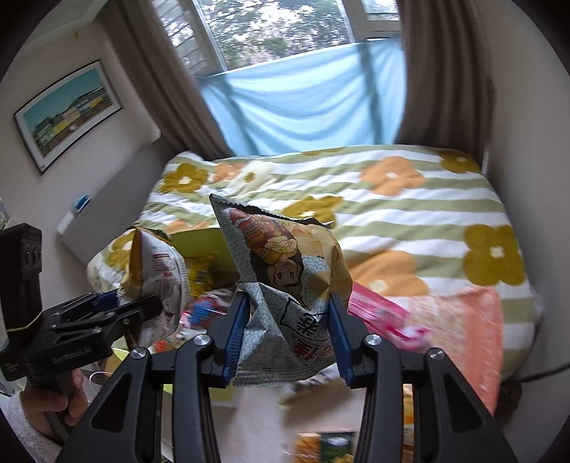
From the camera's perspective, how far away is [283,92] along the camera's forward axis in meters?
1.14

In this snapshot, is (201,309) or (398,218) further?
(398,218)

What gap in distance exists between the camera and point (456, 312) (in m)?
0.28

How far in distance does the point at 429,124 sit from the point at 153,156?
178.5 cm

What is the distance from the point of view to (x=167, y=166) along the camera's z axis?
4.157 ft

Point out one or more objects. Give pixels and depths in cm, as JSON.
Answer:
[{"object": "grey speckled snack bag", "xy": [285, 271], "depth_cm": 11.2}, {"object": "bed", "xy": [410, 214], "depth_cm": 68.1}]

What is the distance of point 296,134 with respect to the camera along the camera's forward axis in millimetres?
1369

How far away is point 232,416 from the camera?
0.928ft

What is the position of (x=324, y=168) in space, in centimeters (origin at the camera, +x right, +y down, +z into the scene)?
(18.9, -36.2, 100.4)

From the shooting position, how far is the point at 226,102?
127.9 centimetres

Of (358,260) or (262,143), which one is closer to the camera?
(358,260)

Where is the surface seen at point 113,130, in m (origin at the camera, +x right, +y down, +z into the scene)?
(-1.186, -0.779, 1.005)

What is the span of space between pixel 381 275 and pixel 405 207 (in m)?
0.30

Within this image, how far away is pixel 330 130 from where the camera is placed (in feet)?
4.19

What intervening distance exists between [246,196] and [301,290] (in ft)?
3.31

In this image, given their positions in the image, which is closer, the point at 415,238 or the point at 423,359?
the point at 423,359

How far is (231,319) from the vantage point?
9.1 cm

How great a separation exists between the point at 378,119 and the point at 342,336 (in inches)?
56.26
